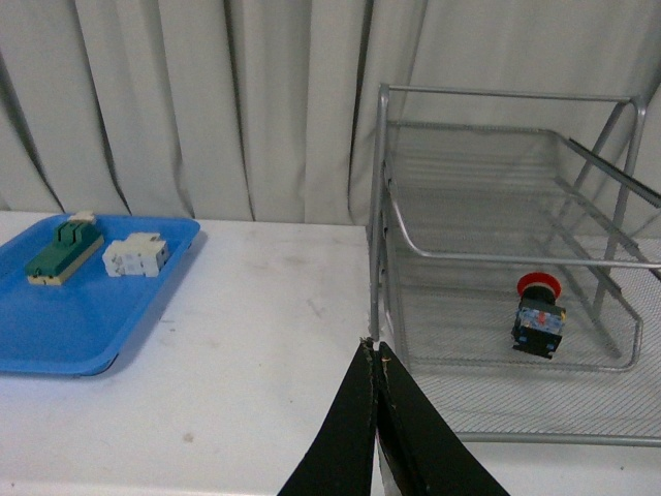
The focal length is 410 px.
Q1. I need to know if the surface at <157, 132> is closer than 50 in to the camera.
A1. Yep.

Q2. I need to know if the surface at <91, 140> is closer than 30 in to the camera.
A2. Yep.

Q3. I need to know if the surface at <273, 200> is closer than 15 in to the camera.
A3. Nope.

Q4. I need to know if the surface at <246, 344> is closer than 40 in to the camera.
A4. Yep.

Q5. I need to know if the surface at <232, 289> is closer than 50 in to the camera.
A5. Yep.

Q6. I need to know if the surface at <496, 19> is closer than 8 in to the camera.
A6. Nope.

